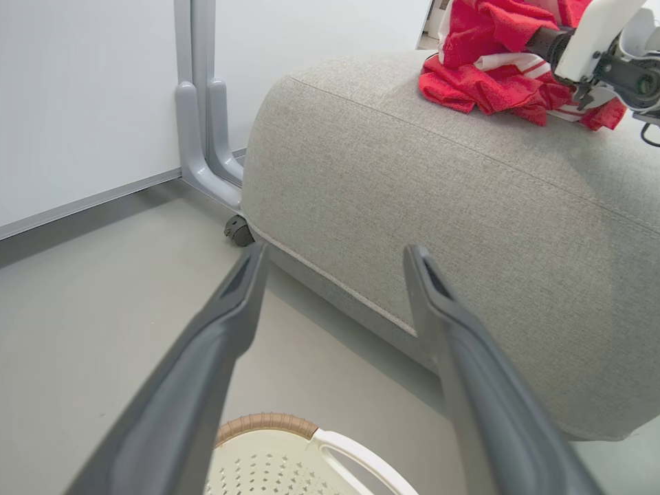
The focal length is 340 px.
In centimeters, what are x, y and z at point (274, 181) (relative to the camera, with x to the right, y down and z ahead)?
(-7.1, -8.6, 43.0)

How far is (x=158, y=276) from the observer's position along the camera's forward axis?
0.535 meters

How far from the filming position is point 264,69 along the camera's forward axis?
2.302 feet

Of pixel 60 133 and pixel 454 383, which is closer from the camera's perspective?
pixel 454 383

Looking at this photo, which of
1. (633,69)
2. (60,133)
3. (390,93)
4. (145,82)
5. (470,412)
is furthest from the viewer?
(145,82)

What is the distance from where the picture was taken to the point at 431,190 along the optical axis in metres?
0.324

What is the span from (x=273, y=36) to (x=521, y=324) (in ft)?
2.256

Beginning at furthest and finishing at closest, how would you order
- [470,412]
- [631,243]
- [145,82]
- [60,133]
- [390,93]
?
[145,82] > [60,133] > [390,93] > [631,243] > [470,412]

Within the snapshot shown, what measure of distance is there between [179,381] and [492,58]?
0.380m

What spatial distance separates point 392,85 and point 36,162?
485 mm

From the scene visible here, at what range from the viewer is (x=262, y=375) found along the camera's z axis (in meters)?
0.445

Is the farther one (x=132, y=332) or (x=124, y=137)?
(x=124, y=137)

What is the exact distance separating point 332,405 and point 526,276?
0.918 ft

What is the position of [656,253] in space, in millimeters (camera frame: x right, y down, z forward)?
(263, 5, 263)

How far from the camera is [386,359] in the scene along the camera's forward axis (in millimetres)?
500

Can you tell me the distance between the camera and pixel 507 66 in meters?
0.326

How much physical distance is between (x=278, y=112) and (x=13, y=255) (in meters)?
0.481

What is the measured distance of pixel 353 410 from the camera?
0.434m

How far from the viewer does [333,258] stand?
423 mm

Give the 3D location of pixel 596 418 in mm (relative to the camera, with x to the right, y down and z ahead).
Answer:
(261, 168, 325)

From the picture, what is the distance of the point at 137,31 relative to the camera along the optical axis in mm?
464

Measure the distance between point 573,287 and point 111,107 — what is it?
626 mm

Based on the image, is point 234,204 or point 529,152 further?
point 234,204
